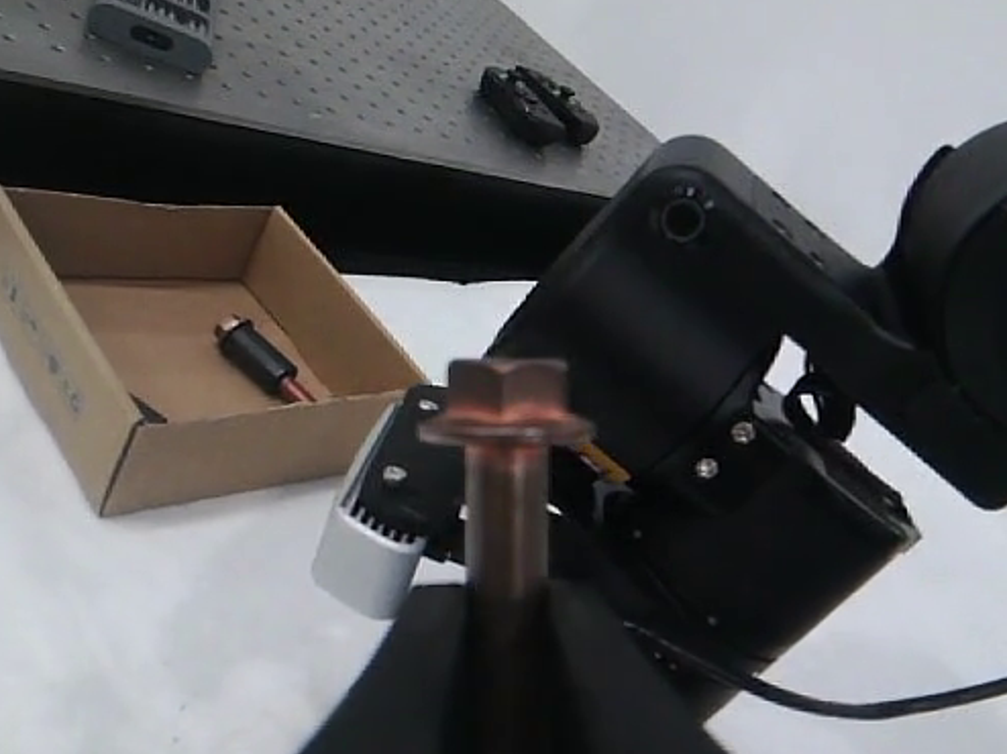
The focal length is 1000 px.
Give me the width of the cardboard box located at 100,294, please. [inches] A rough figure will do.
I'd estimate 7 inches.
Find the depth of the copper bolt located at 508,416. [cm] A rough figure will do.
11 centimetres, roughly.
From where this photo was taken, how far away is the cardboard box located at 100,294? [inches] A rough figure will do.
Looks like 19 inches.
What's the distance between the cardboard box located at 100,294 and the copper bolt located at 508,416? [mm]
Looks like 423 millimetres.
